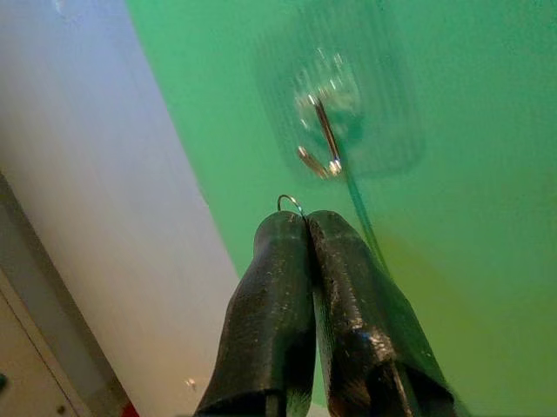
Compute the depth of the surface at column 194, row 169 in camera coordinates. About 18.9 centimeters.
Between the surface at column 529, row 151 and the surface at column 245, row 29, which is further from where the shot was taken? The surface at column 245, row 29.
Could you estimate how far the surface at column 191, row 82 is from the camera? About 15.7 centimeters.
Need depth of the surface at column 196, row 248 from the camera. About 23.2 centimeters.
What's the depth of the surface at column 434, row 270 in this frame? About 11.1 centimeters.
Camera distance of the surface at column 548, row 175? About 8.1 centimeters.
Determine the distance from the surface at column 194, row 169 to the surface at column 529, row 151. About 15.0 centimeters.
